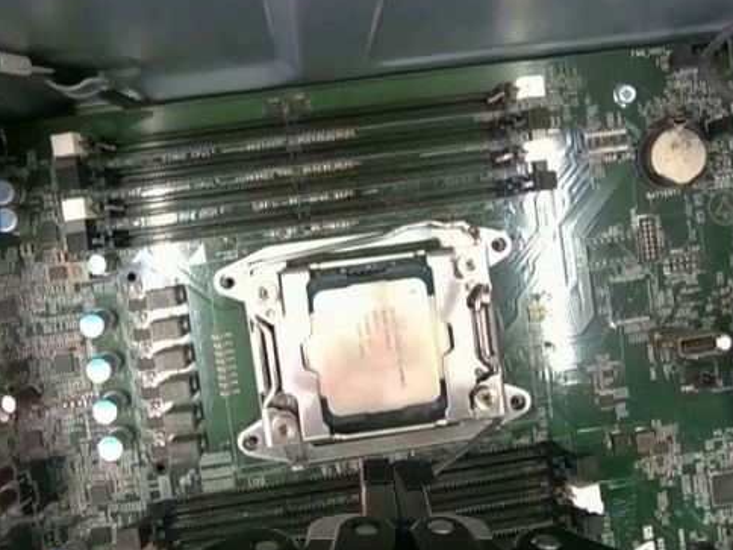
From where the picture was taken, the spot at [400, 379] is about 202 mm away.
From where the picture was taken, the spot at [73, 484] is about 204 mm away.
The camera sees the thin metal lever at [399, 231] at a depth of 205 mm.
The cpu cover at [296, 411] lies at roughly 205 mm from the camera.
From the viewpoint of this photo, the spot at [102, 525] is 205 mm away.
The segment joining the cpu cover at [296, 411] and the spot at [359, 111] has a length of 104 mm.
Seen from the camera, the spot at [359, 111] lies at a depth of 202 mm.
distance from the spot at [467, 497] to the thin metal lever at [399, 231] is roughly 95 mm
